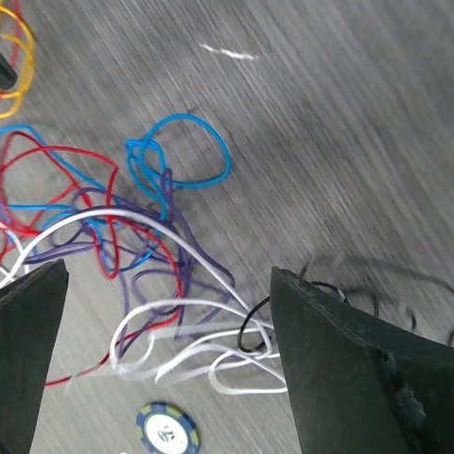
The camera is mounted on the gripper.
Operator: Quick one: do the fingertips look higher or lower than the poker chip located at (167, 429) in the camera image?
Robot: Higher
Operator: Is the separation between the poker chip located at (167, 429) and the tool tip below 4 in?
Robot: No
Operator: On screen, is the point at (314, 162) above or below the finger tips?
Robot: Above
